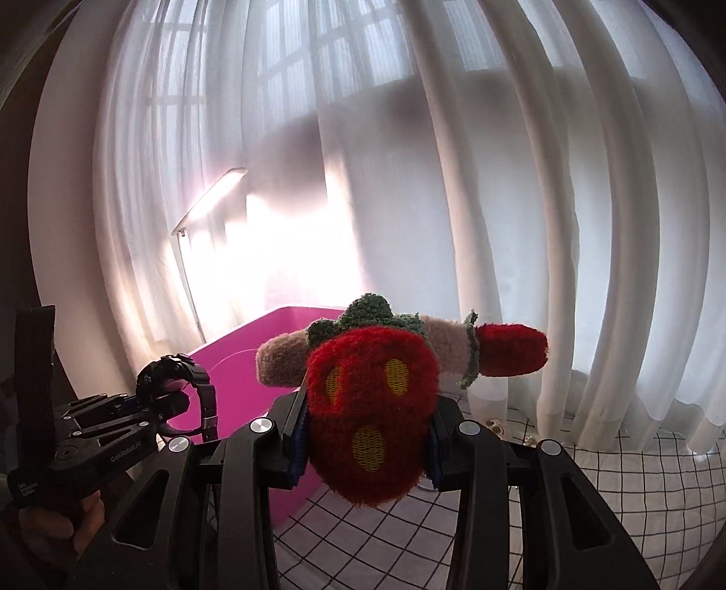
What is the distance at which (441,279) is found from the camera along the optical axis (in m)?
0.468

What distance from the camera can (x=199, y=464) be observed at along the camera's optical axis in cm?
6.3

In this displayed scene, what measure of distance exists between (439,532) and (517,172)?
0.487m

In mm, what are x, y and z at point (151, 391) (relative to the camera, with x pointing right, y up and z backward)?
(-170, -65, -167)

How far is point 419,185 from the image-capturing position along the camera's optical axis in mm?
432

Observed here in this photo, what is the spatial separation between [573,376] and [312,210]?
0.588 meters

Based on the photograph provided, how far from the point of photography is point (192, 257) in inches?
24.21

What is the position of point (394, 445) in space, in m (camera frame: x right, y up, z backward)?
(0.009, -0.043, -0.081)

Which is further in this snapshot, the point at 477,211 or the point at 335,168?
the point at 335,168

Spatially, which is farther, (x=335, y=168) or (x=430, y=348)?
(x=335, y=168)

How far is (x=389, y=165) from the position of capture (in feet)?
1.357

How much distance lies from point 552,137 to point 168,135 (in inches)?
34.09

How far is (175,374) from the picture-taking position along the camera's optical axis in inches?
6.72

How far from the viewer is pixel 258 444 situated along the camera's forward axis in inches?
2.78

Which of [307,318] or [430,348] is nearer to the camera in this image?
[430,348]

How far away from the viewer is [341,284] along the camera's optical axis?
51.9 centimetres

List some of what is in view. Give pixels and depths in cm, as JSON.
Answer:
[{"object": "knitted red strawberry", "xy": [372, 409], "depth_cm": 8.3}, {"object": "lit lamp", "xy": [213, 200], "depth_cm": 46.4}]

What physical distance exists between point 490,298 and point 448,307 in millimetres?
146
